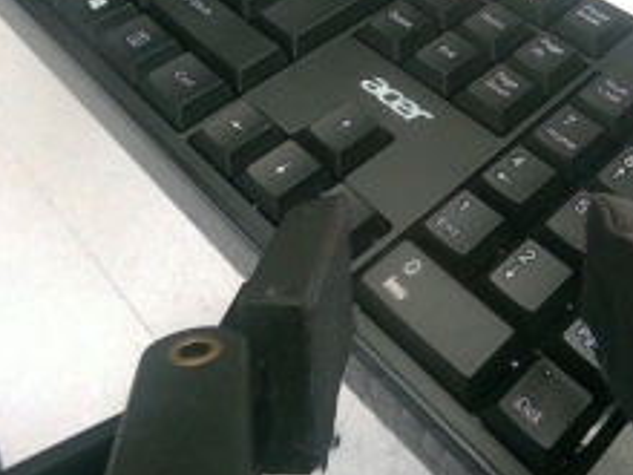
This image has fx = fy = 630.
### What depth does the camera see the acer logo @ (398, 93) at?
Approximately 16.3 centimeters

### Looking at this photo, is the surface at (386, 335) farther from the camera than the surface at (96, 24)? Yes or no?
No

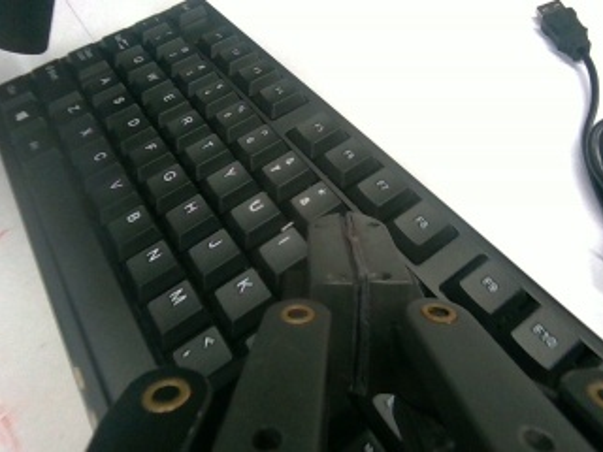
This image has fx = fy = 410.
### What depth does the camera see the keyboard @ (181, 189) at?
Approximately 15.2 centimeters

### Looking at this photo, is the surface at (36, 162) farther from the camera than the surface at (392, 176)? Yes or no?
Yes

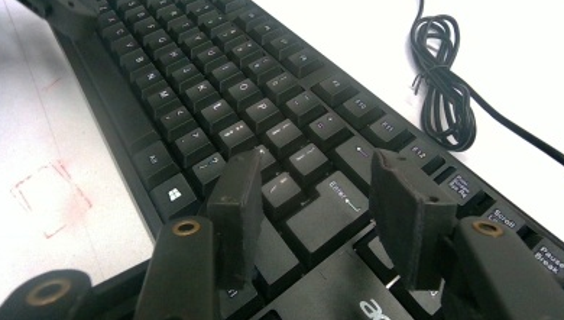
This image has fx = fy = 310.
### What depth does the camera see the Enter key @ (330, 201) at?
Approximately 12.9 centimeters

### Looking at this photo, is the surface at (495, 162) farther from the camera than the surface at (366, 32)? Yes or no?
No

